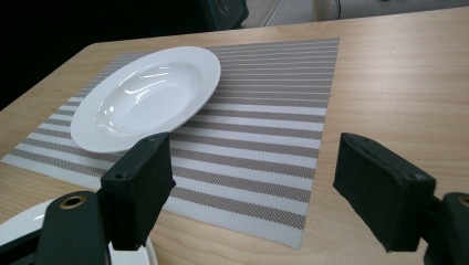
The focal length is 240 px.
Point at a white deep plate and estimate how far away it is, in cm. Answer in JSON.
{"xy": [146, 96], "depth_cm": 36.6}
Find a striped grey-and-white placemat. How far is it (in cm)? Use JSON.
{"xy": [266, 144], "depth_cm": 25.0}
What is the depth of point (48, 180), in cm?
30.4
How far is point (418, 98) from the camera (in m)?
0.236
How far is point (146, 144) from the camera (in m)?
0.086
